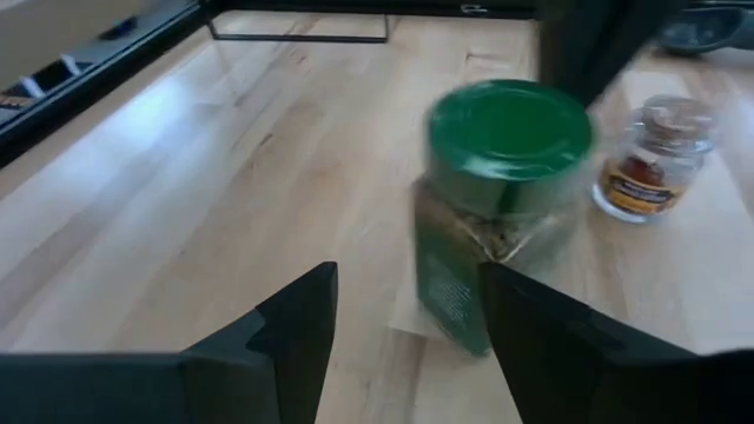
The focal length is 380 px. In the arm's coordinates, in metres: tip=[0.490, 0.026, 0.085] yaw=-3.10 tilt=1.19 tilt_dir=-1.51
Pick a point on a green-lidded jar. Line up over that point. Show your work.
Green-lidded jar: pixel (509, 128)
Where the gripper would land: (415, 393)
Error right in the image ≈ 0.026 m
Error up in the image ≈ 0.020 m
Image right, in the arm's axes = (cos(yaw), sin(yaw)) = (cos(-3.10), sin(-3.10)) = (-0.999, -0.042)
Image up, in the arm's axes = (-sin(yaw), cos(yaw)) = (0.042, -0.999)
Move = error right × image right + error up × image up = 0.026 × (-0.999, -0.042) + 0.020 × (0.042, -0.999) = (-0.025, -0.021) m
Goal = tip + move = (0.490, 0.026) + (-0.025, -0.021) = (0.465, 0.005) m
Length of the move = √((-0.025)² + (-0.021)²) = 0.033 m
Lined up to begin with (within 0.02 m)? 0.033 ≥ 0.02, so no
